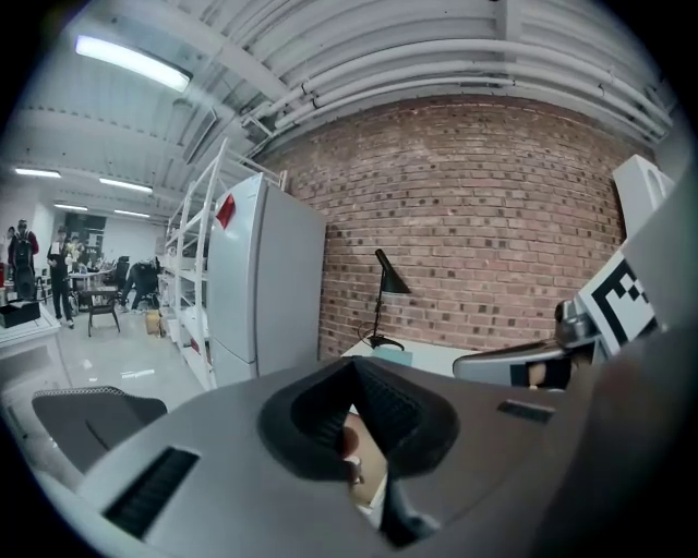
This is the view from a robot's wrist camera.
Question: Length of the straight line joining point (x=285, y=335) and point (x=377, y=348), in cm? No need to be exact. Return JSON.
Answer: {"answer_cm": 48}

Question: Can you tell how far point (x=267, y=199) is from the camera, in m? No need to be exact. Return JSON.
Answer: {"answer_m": 0.65}

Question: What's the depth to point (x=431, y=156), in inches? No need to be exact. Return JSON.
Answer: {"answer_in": 33}

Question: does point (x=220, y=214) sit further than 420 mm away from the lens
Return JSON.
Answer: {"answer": true}

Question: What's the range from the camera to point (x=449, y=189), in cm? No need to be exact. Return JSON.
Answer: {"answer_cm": 79}

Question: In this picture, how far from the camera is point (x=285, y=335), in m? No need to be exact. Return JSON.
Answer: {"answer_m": 0.82}

